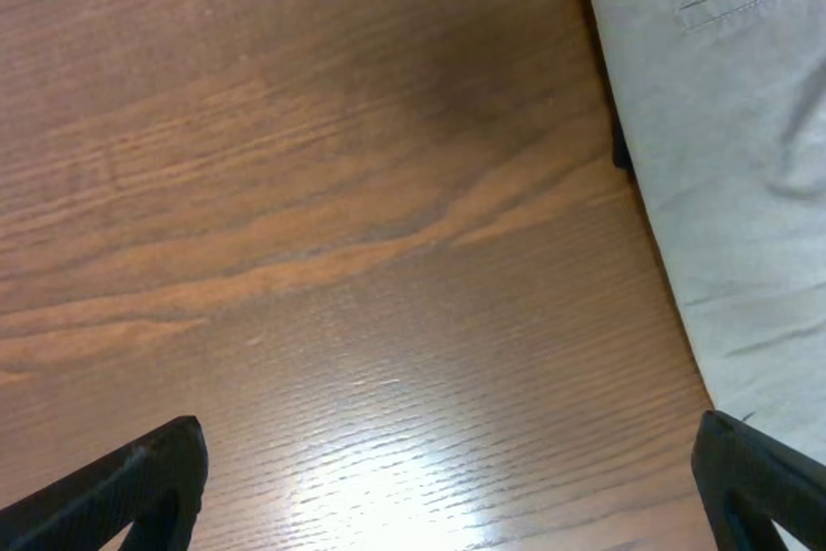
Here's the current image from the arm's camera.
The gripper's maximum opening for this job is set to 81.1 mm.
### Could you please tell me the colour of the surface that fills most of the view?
Brown

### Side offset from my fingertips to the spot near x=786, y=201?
right 15.8cm

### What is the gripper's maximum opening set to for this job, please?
81.1 mm

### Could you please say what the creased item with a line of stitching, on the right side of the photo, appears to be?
A piece of fabric, possibly clothing

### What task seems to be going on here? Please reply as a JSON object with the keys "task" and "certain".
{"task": "possibly handling or folding a piece of fabric", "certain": false}

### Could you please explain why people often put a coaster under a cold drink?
A coaster catches the moisture that forms on the glass, so it doesn't mark the furniture.

